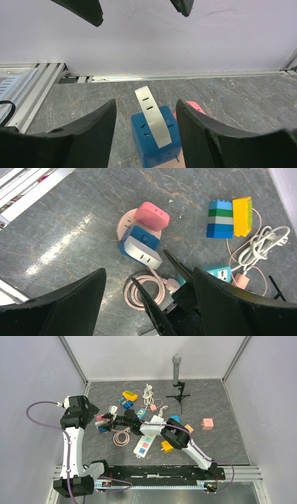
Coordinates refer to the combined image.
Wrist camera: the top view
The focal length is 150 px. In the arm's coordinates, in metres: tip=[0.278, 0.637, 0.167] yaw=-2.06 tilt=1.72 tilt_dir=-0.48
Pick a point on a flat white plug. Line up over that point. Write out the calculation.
Flat white plug: pixel (153, 115)
Going straight down, the gripper lands at: (145, 108)
Error right in the picture ≈ 0.008 m
Error up in the picture ≈ -0.008 m
Picture right, in the arm's axes = (cos(yaw), sin(yaw)) = (cos(-2.06), sin(-2.06)) = (-0.470, -0.883)
Picture up, in the arm's axes = (-sin(yaw), cos(yaw)) = (0.883, -0.470)
Move = error right · picture right + error up · picture up = 0.008 · (-0.470, -0.883) + (-0.008) · (0.883, -0.470) = (-0.011, -0.003) m
New position = tip + move = (0.278, 0.637) + (-0.011, -0.003) = (0.267, 0.634) m
Distance to move = √((-0.011)² + (-0.003)²) = 0.011 m
Lined up already (within 0.02 m)? 0.011 < 0.02, so yes
